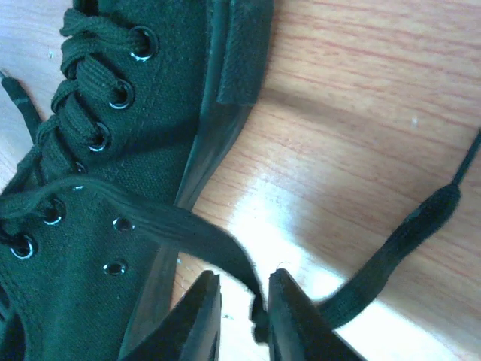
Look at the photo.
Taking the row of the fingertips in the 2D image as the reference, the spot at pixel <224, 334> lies below it.
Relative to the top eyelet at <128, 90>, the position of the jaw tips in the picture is lower.
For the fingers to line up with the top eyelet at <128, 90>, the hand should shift 3.7 centimetres left.
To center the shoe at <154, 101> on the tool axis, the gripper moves 2.9 centimetres left and 5.4 centimetres up.
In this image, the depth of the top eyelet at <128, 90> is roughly 9.1 centimetres.
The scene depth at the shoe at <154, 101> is 9.3 centimetres.
